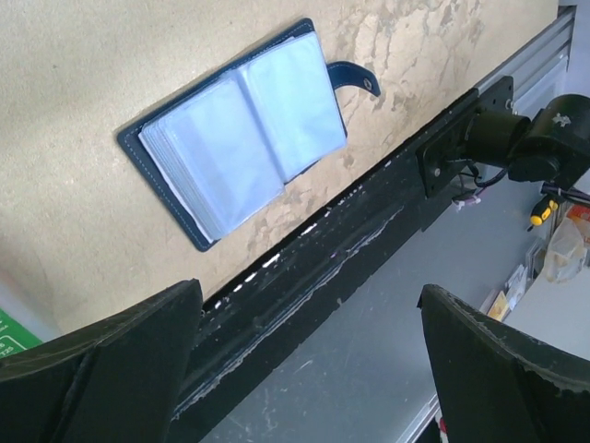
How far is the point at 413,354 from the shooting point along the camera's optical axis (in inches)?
22.88

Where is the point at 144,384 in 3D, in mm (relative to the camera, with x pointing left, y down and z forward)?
(39, 42, 105)

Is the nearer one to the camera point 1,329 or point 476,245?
point 1,329

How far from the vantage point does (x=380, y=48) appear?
0.34m

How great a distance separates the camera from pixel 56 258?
0.24 meters

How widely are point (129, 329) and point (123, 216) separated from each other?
0.17m

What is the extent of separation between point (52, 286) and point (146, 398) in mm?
173

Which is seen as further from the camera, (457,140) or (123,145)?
(457,140)

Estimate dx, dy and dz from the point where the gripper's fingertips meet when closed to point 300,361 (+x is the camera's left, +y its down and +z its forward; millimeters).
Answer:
(0, 119, 262)

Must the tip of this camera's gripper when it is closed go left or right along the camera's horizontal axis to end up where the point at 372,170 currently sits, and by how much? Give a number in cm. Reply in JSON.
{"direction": "right", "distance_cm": 7.4}

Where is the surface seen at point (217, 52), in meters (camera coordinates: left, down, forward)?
(0.049, -0.108, 0.258)

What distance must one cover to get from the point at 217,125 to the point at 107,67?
0.07 meters

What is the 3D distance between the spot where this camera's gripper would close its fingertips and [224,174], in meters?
0.15

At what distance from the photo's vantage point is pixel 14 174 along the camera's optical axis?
21.5 centimetres

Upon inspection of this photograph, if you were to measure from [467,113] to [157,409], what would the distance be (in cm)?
45.0

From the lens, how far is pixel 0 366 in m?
0.07

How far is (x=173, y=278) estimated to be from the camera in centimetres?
29.4

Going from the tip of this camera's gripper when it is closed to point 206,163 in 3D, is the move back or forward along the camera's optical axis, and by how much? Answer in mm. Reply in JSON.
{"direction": "forward", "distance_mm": 117}

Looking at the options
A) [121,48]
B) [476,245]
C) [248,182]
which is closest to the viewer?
[121,48]

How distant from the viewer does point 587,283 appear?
2.51 meters

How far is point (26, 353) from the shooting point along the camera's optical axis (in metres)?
0.09

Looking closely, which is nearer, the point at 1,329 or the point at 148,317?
the point at 148,317

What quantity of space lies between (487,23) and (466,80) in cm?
6.8

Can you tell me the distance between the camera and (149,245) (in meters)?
0.27

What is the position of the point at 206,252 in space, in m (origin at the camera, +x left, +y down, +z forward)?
(0.066, 0.023, 0.304)

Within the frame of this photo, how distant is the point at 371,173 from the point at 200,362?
0.770 ft

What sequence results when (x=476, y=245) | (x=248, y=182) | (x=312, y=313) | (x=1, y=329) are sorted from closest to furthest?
(x=1, y=329) → (x=248, y=182) → (x=312, y=313) → (x=476, y=245)
